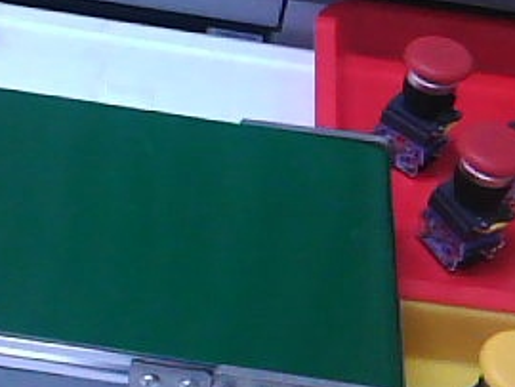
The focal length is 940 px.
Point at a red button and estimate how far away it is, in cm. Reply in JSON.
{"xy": [433, 58], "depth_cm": 51.4}
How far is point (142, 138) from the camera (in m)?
0.46
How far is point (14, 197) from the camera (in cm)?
42.5
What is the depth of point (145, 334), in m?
0.38
